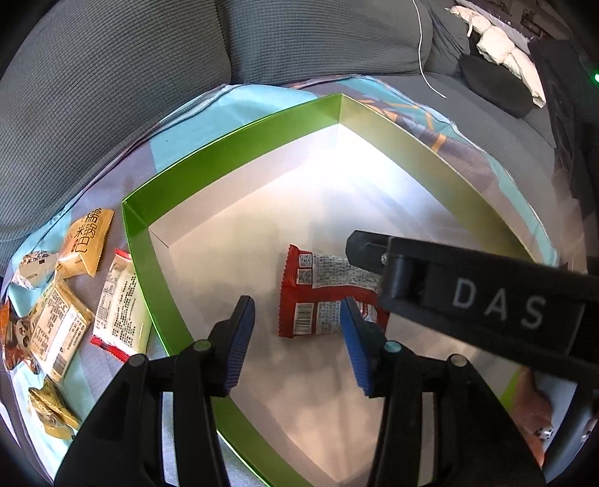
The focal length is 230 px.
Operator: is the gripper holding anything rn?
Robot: No, nothing between the fingers
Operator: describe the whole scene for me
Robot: A wrist or gripper camera looks down at an open box with a green rim and a pale interior, set on a patterned cloth on a grey couch. A red wrapped packet lies in the box, and several more wrapped snacks are on the cloth to the left. Black gripper fingers reach in from the bottom, and a black part marked DAS juts in from the right.
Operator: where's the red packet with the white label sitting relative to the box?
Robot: The red packet is lying inside the box.
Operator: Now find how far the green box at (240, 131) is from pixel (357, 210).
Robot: 118 mm
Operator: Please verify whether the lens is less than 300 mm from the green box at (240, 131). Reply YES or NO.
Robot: YES
